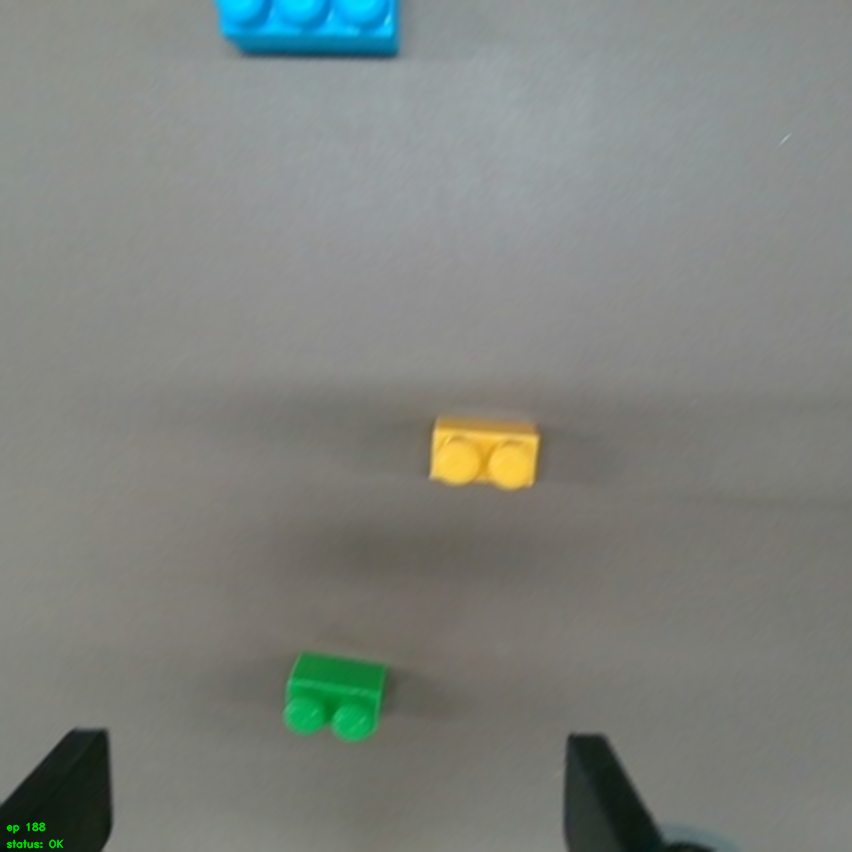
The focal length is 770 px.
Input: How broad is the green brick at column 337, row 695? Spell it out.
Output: Six centimetres.
